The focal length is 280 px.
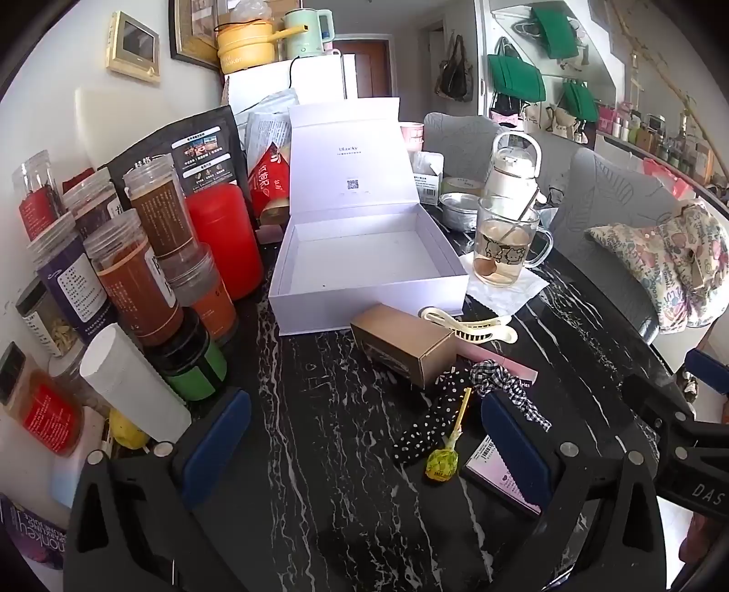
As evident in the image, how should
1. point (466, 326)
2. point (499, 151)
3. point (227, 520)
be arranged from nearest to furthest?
point (227, 520), point (466, 326), point (499, 151)

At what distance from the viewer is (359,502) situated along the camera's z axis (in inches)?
7.21

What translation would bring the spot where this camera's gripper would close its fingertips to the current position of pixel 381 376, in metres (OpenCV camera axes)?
(0.018, 0.034, 0.144)

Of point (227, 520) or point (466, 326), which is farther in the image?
point (466, 326)

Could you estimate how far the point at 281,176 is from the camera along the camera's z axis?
463 mm

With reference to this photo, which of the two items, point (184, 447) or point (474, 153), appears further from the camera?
point (474, 153)

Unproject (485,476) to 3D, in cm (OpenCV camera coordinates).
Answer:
(9.6, 13.2, 17.5)

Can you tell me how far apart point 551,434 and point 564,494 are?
0.712ft

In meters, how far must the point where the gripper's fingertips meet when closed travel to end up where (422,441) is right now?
0.111

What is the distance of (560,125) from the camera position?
1.572 meters

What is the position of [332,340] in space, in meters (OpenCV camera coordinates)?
(-0.034, 0.036, 0.313)

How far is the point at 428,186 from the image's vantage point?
562 mm

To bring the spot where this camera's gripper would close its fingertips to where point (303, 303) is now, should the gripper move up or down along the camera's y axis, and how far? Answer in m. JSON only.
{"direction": "up", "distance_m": 0.040}

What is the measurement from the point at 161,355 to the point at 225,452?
18.5 cm

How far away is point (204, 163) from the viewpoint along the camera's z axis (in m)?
0.347

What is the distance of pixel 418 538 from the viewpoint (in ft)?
0.511

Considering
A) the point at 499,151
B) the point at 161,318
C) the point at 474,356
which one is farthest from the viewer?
the point at 499,151

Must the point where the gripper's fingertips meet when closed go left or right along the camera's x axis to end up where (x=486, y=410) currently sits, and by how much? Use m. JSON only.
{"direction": "right", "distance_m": 0.051}

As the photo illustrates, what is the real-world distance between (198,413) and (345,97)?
1.151 metres

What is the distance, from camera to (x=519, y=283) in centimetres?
36.5

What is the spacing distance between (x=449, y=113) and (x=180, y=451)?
286.0 cm

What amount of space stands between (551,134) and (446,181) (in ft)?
6.864

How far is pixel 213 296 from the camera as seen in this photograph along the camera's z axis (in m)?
0.282

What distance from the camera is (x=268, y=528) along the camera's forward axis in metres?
0.164

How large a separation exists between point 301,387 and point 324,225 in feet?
0.975

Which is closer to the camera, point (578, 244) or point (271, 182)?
point (271, 182)

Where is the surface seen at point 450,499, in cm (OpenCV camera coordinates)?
(7.0, 15.3, 17.8)
